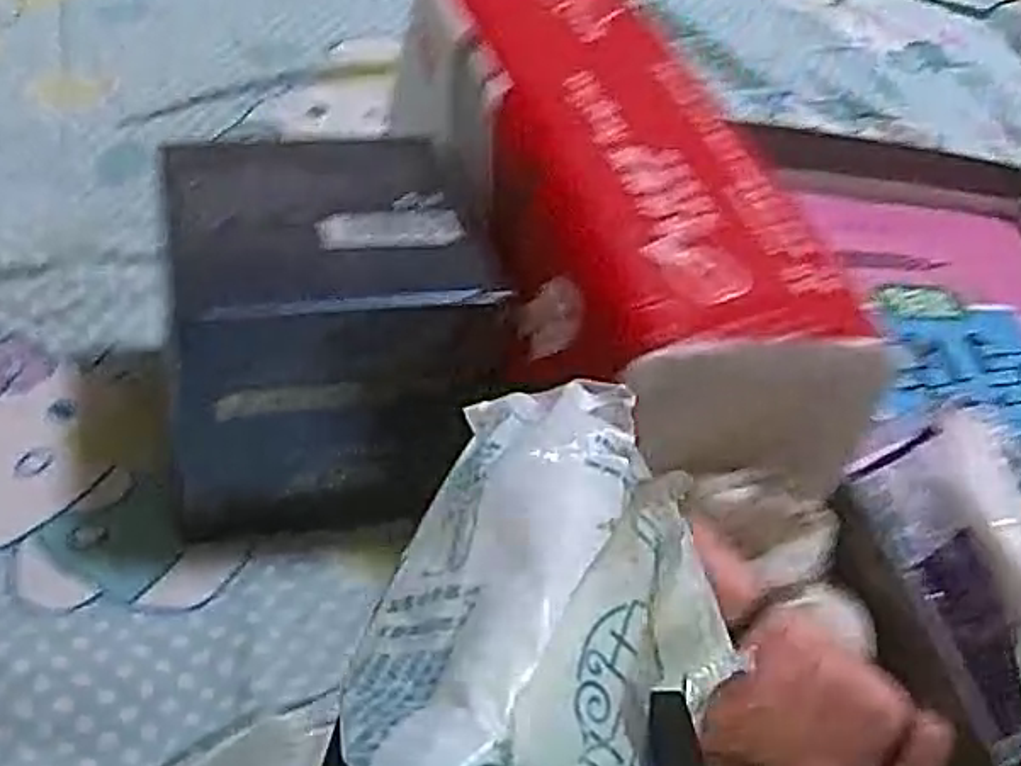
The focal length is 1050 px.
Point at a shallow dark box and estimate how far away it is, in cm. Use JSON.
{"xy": [337, 299], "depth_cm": 21.4}
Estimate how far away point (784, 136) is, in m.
0.376
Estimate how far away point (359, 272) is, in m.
0.221
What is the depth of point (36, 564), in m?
0.223
